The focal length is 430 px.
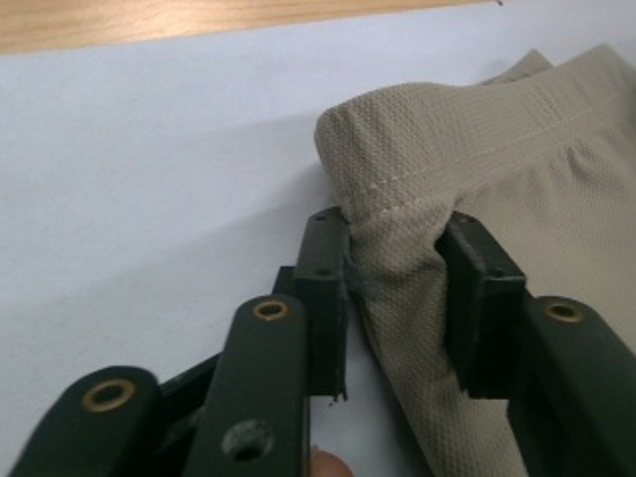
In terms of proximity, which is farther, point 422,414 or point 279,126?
point 279,126

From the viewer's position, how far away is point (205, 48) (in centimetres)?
14.0

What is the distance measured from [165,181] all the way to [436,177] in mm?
69

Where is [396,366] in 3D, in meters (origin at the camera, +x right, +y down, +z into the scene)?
(0.016, 0.027, 0.088)

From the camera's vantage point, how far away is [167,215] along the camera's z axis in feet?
0.364

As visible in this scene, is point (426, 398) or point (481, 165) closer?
point (426, 398)

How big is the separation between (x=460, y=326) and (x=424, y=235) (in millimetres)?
21

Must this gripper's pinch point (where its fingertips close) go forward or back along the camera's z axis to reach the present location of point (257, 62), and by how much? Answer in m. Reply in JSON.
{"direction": "forward", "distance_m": 0.032}

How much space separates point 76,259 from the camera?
10.1cm

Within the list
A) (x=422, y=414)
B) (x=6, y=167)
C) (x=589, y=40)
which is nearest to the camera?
(x=422, y=414)

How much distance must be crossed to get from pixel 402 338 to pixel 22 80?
0.119 metres

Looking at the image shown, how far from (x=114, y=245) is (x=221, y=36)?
8.1cm

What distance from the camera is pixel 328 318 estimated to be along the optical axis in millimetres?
74

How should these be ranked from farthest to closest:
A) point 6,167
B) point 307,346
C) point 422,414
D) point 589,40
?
point 589,40, point 6,167, point 422,414, point 307,346

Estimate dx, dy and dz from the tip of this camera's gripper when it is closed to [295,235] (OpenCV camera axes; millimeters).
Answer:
(-23, -3, 6)

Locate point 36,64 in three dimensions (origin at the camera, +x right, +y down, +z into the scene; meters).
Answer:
(-0.077, -0.048, 0.123)

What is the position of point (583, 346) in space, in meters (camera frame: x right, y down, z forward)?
(0.037, 0.015, 0.058)

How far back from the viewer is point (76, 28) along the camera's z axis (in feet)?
0.518

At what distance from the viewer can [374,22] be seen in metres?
0.167

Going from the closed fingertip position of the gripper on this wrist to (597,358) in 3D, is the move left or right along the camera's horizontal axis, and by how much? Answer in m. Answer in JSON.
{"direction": "right", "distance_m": 0.021}

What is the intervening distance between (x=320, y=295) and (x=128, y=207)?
62 mm

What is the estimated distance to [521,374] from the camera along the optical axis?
70 millimetres

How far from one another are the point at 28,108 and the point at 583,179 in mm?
164

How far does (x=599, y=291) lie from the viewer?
0.118 m

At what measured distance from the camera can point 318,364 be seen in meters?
0.076

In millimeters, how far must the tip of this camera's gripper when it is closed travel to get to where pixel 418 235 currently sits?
21

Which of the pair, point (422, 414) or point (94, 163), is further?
point (94, 163)
